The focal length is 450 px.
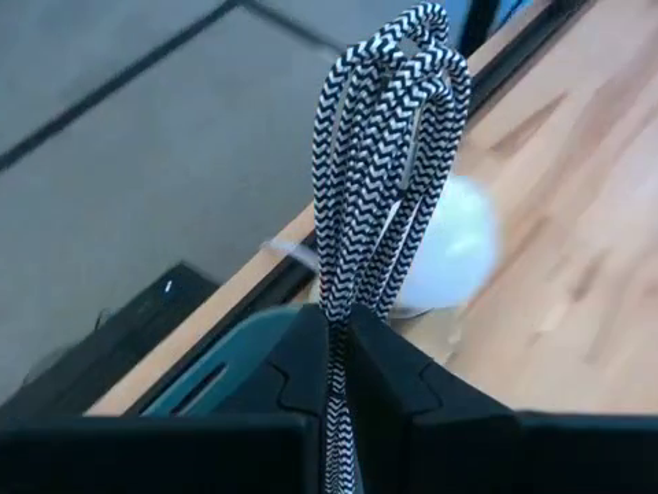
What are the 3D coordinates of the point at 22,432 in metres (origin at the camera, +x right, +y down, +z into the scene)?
(-0.024, 0.015, 0.033)

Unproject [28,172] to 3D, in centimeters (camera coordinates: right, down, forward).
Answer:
(-108.3, -27.0, 151.1)

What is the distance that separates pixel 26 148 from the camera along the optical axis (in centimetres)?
156.0

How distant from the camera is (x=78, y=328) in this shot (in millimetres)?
1235

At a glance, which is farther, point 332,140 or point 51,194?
point 51,194

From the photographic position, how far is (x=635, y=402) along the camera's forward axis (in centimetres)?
28.5

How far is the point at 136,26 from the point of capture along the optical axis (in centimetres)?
186.3

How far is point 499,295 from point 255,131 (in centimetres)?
138.0

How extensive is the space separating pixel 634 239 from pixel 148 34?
200.6 centimetres

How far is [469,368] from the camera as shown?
295mm

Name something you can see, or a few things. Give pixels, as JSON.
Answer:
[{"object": "folded black-and-white braided cable", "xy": [381, 151]}]

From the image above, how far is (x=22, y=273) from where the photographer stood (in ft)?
4.332

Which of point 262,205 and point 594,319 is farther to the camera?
point 262,205

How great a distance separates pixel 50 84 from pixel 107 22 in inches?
15.85

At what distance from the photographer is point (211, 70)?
1.720 meters

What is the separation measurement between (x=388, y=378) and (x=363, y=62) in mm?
62

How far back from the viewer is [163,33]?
183.7 cm

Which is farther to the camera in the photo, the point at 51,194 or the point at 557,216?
the point at 51,194
